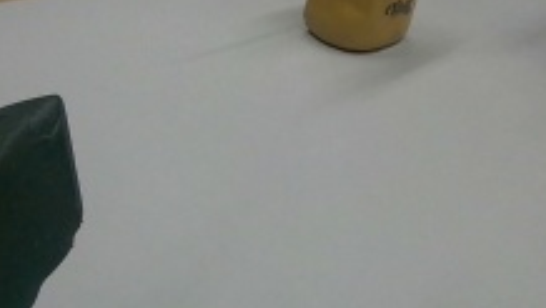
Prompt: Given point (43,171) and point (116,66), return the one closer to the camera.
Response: point (43,171)

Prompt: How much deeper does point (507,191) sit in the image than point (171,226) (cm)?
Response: 4 centimeters

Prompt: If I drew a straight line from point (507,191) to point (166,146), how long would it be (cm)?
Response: 17 centimeters

